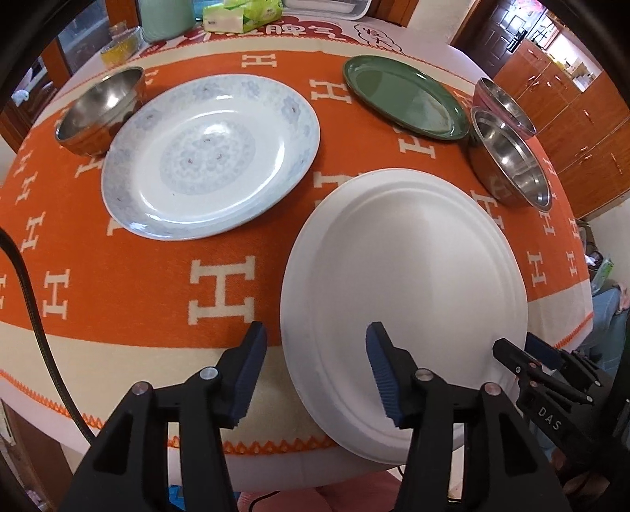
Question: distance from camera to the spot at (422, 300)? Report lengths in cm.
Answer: approx. 16.4 centimeters

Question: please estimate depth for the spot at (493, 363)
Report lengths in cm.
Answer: approx. 16.0 centimeters

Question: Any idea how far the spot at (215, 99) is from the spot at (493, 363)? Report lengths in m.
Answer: approx. 0.355 meters

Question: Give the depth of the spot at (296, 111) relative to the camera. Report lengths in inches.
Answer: approx. 6.8 inches

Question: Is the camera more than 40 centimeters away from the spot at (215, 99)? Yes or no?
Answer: no

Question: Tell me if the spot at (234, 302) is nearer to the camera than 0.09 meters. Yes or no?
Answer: no

